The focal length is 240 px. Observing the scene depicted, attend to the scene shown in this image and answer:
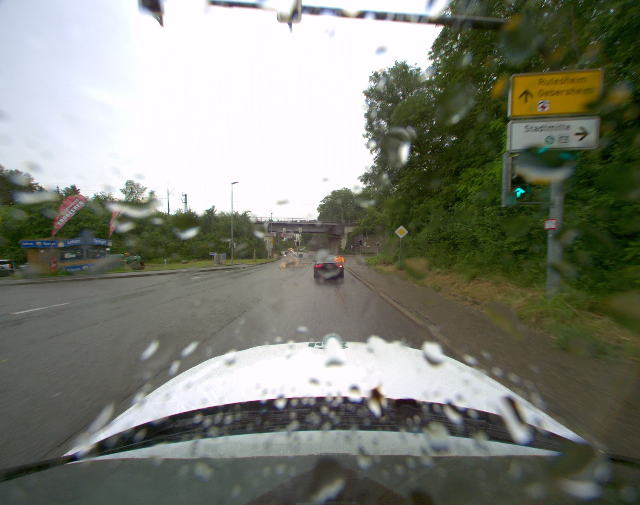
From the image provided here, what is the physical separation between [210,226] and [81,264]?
30582 mm

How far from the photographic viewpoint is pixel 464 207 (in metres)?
10.8

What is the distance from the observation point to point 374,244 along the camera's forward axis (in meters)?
60.3

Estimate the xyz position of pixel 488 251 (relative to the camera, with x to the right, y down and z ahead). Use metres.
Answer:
(5.13, 0.01, 7.50)

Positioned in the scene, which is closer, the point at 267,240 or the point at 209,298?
the point at 209,298

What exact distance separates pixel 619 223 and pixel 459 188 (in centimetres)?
674

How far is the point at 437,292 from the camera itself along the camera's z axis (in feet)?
28.5

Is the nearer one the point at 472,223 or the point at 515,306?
the point at 515,306

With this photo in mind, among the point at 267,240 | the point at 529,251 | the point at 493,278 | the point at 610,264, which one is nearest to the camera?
the point at 610,264

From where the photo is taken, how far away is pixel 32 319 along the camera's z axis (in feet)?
19.3

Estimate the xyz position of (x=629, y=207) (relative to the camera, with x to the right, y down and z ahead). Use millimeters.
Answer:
(5753, -817, 4519)

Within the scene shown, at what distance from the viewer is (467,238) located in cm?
893

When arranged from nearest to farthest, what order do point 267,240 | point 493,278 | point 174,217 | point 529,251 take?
point 529,251 < point 493,278 < point 174,217 < point 267,240

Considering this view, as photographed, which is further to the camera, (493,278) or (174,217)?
(174,217)

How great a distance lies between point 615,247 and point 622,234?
2.36ft

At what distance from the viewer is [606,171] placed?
5294 millimetres

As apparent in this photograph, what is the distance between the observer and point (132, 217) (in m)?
46.5

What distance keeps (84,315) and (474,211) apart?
1273 centimetres

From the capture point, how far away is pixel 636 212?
4322mm

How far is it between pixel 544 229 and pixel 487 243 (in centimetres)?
279

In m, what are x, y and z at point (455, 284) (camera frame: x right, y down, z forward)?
(4.64, 1.17, 8.45)

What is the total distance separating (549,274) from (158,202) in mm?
87369

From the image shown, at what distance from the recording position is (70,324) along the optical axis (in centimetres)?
527
